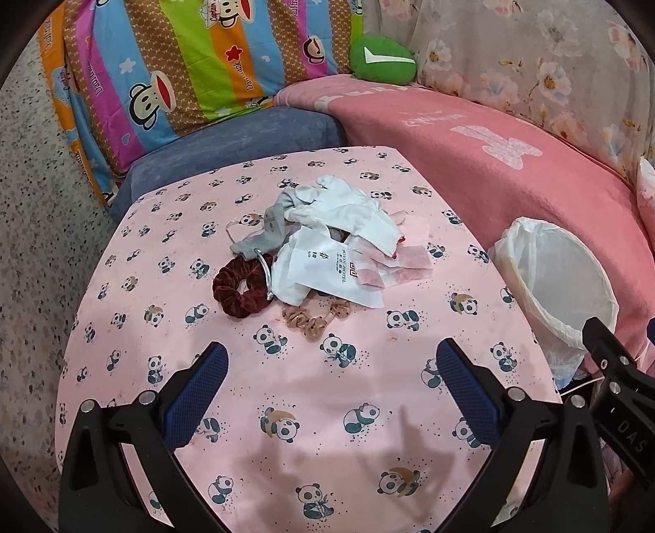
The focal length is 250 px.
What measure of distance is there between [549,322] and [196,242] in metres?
0.485

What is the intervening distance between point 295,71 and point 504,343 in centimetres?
119.9

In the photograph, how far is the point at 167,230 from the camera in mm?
380

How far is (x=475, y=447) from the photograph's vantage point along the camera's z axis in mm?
152

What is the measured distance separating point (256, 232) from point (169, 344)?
0.640 ft

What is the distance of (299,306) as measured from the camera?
0.268 meters

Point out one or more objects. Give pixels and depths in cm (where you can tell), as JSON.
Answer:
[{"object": "grey sock", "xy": [269, 233], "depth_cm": 33.0}, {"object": "white hotel paper bag", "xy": [327, 270], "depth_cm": 23.5}, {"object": "panda cloth", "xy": [327, 390], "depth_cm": 20.6}, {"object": "striped cartoon quilt", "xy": [170, 71]}, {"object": "green cushion", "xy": [383, 60], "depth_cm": 92.3}, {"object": "tan scrunchie", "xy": [314, 320], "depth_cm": 24.6}]

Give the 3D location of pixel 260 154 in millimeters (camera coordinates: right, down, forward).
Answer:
(-195, -321, 666)

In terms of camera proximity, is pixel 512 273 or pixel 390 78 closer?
pixel 512 273

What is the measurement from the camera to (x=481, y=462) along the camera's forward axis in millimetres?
141

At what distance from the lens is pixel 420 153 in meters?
0.542

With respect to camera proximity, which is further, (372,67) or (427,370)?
(372,67)

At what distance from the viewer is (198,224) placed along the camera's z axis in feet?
1.245

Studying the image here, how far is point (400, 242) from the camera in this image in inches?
12.52

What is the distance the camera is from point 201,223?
15.00 inches

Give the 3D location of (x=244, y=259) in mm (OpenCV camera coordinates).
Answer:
(-94, -8, 277)

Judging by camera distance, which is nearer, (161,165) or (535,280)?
(535,280)

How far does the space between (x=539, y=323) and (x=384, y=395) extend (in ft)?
0.668
